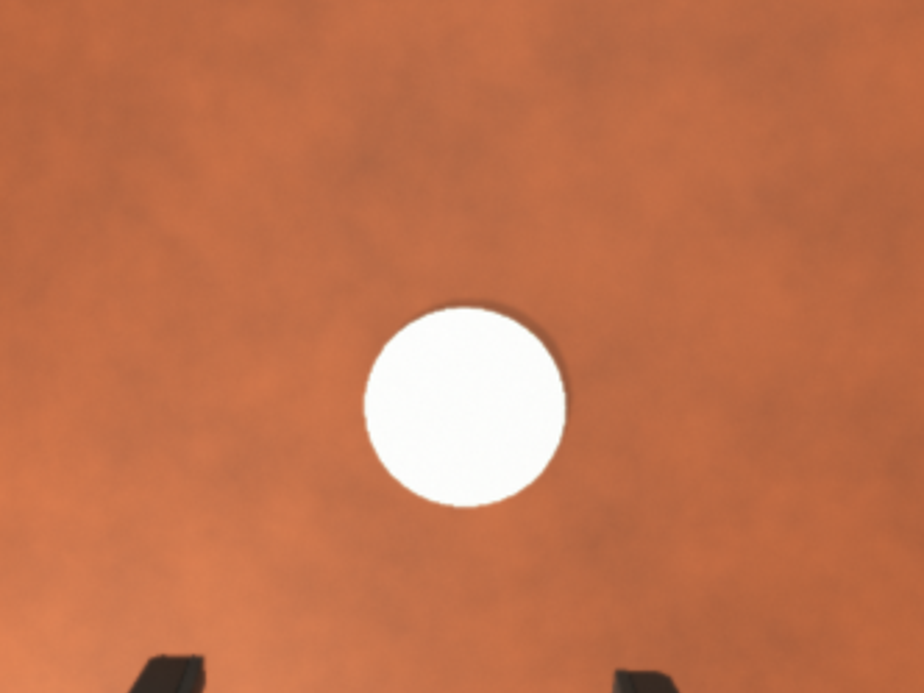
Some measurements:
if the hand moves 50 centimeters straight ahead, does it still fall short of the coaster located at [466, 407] nope
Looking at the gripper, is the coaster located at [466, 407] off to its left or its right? I'd say right.
